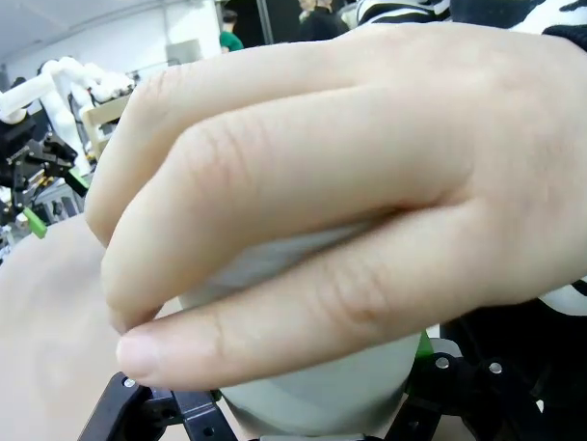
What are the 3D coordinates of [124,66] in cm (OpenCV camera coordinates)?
(-287.8, -264.7, 511.0)

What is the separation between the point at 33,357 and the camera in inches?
12.05

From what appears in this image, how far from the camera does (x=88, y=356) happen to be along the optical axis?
304 mm

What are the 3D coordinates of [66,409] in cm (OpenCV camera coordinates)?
(-20.9, 17.3, 23.9)

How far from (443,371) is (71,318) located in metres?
0.43

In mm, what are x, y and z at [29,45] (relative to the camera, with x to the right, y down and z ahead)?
(-4402, -2936, 4099)

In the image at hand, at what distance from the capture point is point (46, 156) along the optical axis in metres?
0.37

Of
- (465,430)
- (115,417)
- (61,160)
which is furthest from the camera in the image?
(61,160)

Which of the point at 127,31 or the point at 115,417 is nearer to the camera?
the point at 115,417

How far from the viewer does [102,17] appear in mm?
4617

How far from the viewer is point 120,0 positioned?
419.9 cm

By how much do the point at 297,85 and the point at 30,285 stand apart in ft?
2.01

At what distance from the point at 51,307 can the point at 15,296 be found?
12.3 cm

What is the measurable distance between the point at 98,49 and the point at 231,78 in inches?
255.20

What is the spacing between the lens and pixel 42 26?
368.0 cm

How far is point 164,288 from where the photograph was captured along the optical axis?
62 mm

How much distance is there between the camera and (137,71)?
5.22 metres

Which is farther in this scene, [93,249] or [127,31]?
[127,31]

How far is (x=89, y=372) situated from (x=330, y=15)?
9.819 ft

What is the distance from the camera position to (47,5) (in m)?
3.11

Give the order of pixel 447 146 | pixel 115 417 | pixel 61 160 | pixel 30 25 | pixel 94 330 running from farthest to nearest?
pixel 30 25 > pixel 61 160 > pixel 94 330 > pixel 115 417 > pixel 447 146

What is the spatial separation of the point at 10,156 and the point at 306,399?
0.43m

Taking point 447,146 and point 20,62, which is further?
point 20,62
